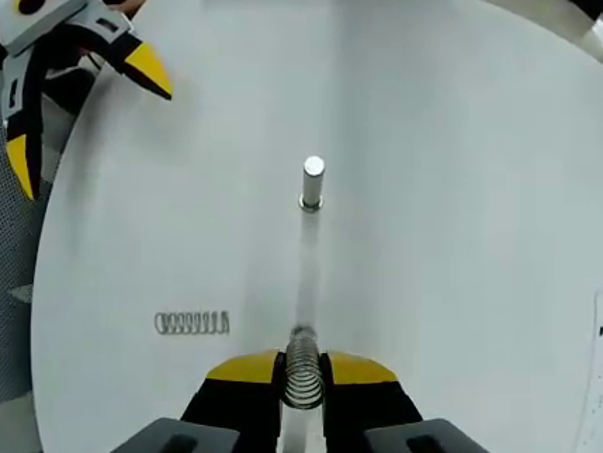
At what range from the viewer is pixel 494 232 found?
210 mm

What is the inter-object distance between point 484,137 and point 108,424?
0.420 metres

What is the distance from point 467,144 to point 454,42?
0.153 m

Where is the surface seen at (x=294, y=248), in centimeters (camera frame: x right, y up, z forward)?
(-0.5, -1.5, 20.8)

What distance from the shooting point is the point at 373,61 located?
25.6cm

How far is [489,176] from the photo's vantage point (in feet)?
0.735

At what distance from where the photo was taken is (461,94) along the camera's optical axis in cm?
24.8

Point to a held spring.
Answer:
(302, 376)

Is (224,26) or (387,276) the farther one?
(224,26)

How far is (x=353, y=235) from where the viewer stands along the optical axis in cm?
21.0

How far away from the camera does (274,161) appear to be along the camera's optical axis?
0.739 feet

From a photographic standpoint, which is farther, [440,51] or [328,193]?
[440,51]

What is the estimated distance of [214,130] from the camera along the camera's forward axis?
0.234 meters

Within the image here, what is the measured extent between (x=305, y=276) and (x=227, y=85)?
0.185 m

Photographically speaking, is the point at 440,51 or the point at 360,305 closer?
the point at 360,305

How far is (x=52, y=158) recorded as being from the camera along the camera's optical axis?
0.748ft

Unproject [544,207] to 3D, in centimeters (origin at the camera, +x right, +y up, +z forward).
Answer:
(23.6, 1.8, 21.7)

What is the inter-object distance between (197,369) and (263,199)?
134 millimetres
